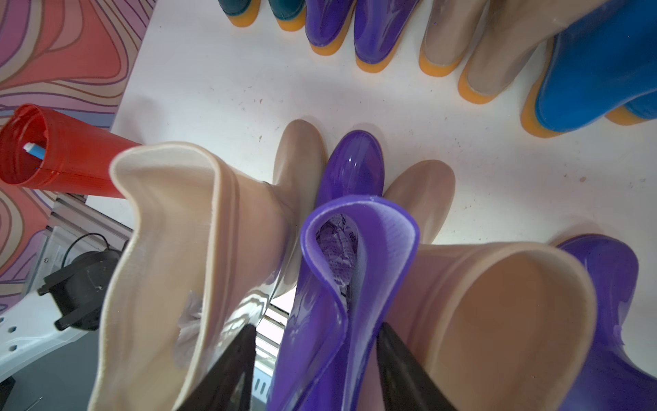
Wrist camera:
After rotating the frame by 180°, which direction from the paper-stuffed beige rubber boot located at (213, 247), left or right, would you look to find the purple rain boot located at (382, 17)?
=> left
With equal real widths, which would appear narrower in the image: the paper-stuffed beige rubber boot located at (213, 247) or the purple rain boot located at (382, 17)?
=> the purple rain boot
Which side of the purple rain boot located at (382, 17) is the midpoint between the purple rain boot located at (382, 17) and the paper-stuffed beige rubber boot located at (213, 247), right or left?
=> left
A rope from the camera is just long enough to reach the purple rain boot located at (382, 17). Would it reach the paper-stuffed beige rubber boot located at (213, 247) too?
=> yes
